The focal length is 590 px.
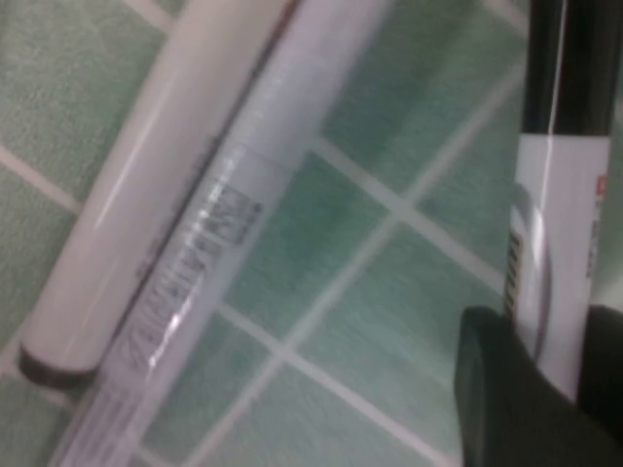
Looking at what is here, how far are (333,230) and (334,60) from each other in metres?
0.039

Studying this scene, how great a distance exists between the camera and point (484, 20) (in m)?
0.127

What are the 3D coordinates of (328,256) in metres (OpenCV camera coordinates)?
(0.006, 0.004, 0.141)

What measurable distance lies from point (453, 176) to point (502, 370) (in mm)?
59

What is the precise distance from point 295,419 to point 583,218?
3.50 inches

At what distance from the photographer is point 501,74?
13.0 centimetres

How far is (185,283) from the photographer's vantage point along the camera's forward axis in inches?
5.02

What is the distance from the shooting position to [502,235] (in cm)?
14.0

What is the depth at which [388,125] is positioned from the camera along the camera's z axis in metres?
0.133

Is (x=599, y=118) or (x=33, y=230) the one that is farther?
(x=33, y=230)

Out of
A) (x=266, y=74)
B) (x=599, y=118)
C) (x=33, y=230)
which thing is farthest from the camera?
(x=33, y=230)

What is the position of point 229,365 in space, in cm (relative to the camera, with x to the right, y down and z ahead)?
(-1.9, 3.2, 14.8)

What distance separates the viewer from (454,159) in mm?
135

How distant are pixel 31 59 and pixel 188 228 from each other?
0.052 meters

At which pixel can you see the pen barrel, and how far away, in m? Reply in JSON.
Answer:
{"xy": [550, 264], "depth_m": 0.097}

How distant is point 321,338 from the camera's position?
146 mm

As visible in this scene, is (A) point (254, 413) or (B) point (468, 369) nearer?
(B) point (468, 369)

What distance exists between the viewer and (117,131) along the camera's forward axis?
134 millimetres
